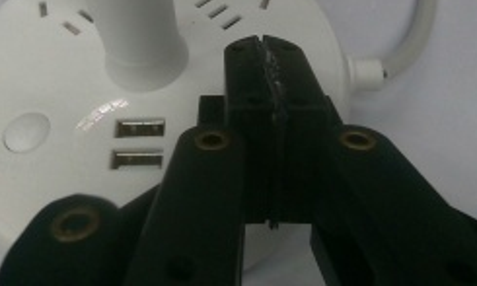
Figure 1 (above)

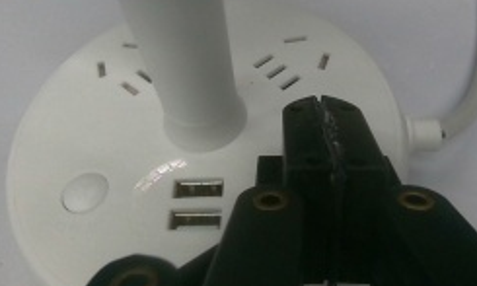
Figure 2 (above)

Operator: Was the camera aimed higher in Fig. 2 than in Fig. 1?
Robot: Yes
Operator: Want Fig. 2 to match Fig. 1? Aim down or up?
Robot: Down
